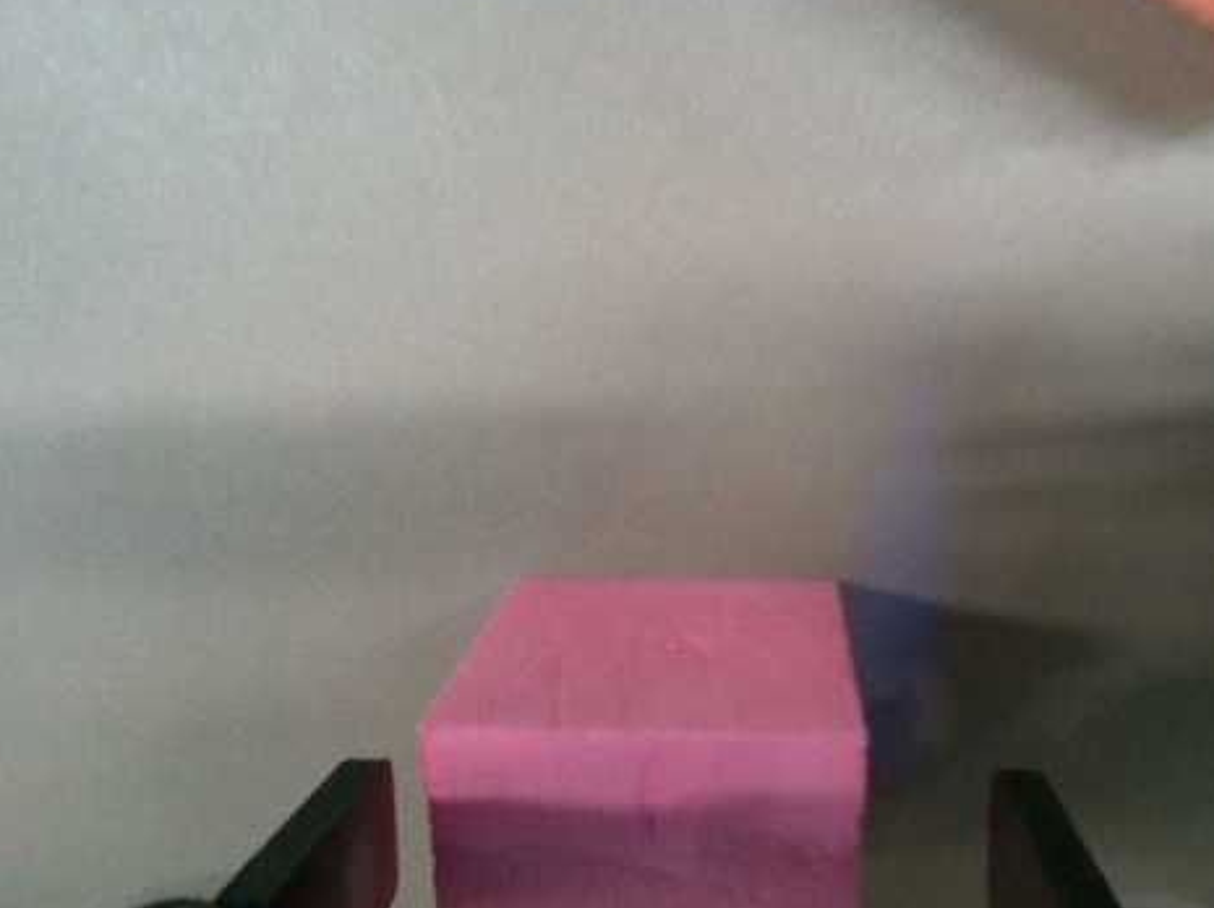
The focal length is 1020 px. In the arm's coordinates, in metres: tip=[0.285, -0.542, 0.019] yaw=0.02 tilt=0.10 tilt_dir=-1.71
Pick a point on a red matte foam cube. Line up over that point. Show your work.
Red matte foam cube: at (648, 804)
Going straight down, the gripper lands at: (694, 821)
Offset right in the image ~ -0.003 m
Offset up in the image ~ 0.023 m
Image right, in the arm's axes = (cos(yaw), sin(yaw)) = (cos(0.02), sin(0.02)) = (1.000, 0.020)
Image up, in the arm's axes = (-sin(yaw), cos(yaw)) = (-0.020, 1.000)
Move = offset right * image right + offset up * image up = -0.003 * (1.000, 0.020) + 0.023 * (-0.020, 1.000) = (-0.003, 0.023) m
Goal = tip + move = (0.285, -0.542) + (-0.003, 0.023) = (0.282, -0.519) m
Length of the move = sqrt((-0.003)**2 + 0.023**2) = 0.023 m
Lined up before moving (within 0.02 m)? 0.023 >= 0.02, so no
